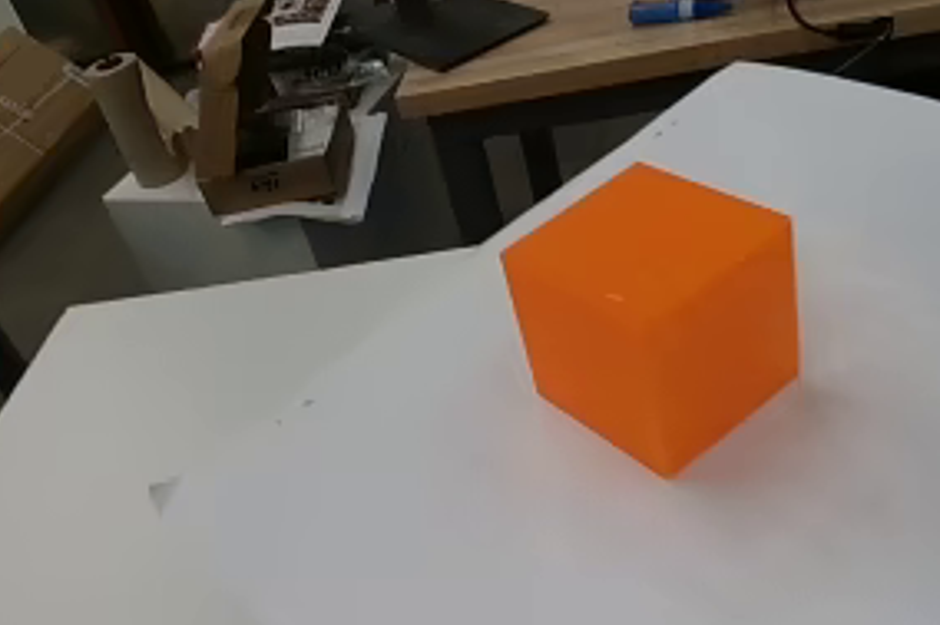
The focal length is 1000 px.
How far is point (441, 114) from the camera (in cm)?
120.0
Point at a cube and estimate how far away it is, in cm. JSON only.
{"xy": [653, 295], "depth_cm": 22.5}
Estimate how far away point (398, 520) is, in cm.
26.1
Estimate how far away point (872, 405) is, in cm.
25.2
